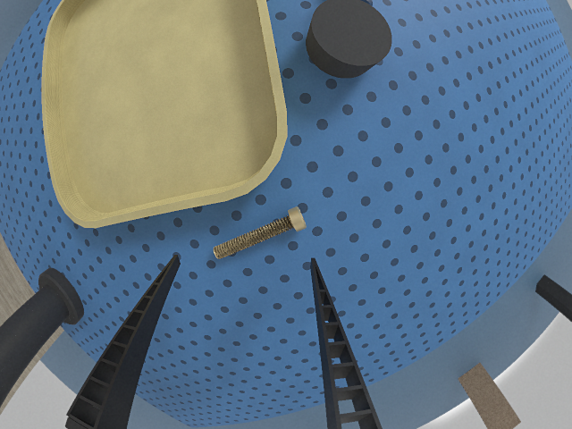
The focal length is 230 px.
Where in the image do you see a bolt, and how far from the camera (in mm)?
(261,233), 179 mm

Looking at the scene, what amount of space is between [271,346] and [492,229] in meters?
0.301

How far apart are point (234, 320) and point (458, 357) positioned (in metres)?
2.380

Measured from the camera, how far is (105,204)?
17.6cm

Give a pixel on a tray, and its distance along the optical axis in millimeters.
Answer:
(159,105), 154 millimeters

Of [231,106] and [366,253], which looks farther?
[366,253]

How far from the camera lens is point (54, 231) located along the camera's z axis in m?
0.186

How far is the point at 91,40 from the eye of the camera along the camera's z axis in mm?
124

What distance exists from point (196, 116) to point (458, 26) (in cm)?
27.6

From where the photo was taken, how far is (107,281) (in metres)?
0.206

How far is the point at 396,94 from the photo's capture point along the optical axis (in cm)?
16.0

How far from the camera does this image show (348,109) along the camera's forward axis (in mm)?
164

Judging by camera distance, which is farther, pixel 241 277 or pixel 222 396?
pixel 222 396

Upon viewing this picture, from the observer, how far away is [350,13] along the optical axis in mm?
111

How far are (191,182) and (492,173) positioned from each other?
30.5cm

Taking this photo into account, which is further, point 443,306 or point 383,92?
point 443,306

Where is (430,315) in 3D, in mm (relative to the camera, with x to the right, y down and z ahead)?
(184, 129, 236)

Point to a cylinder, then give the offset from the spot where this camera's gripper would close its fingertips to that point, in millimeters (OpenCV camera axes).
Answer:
(347,37), offset (68, -146, -27)

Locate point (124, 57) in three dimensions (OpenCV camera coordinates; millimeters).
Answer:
(-143, -139, 136)

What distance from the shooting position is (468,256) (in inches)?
8.33
